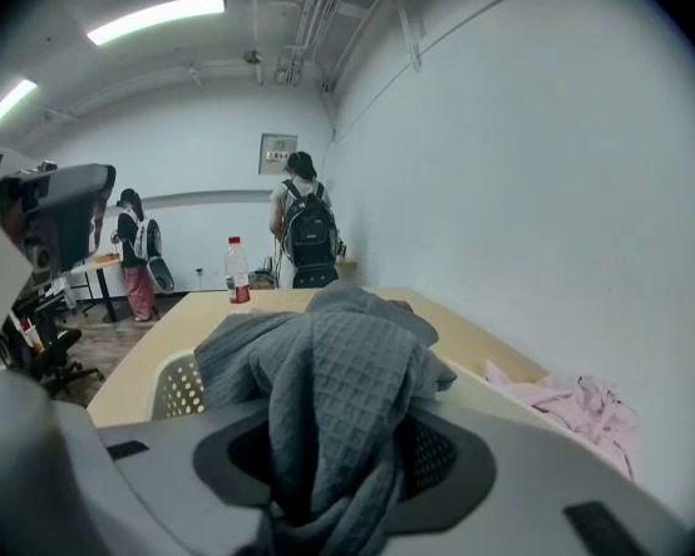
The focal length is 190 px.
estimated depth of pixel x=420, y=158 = 0.90 metres
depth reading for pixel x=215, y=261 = 2.37 metres
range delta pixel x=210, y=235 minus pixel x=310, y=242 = 1.10 metres
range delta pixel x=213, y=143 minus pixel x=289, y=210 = 0.77 metres
